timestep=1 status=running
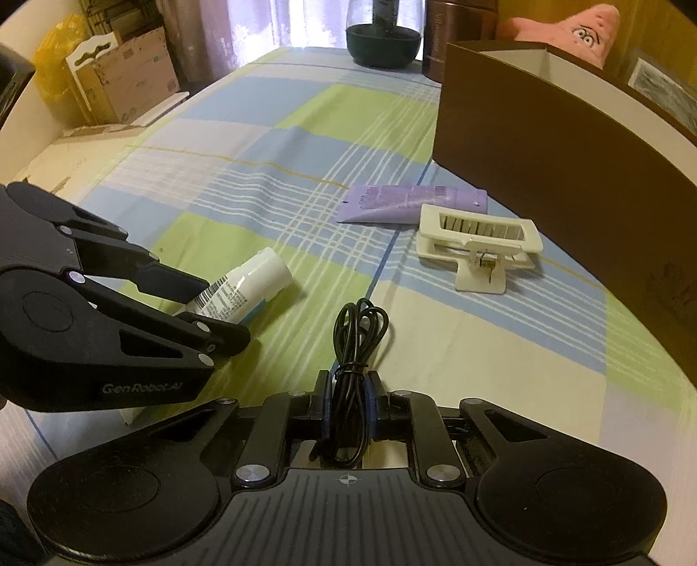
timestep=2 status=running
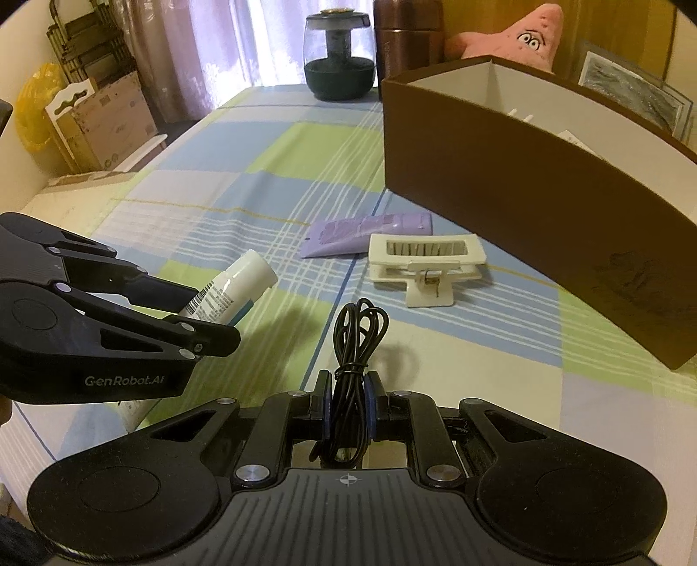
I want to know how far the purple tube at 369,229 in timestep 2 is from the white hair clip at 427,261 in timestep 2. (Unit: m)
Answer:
about 0.059 m
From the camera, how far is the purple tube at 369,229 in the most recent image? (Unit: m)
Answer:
about 0.253 m
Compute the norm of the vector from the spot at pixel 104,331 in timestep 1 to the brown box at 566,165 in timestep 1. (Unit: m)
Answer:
about 0.263 m
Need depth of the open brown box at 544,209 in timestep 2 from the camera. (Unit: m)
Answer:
about 0.200 m
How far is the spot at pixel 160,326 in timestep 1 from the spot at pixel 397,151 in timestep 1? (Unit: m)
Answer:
about 0.266 m
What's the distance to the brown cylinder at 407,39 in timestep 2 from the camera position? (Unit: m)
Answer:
about 0.355 m
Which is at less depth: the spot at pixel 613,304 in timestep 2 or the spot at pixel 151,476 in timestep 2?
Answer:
the spot at pixel 151,476 in timestep 2
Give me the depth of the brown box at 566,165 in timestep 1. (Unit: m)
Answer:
about 0.173 m
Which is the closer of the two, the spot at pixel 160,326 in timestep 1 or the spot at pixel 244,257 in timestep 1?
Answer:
the spot at pixel 160,326 in timestep 1
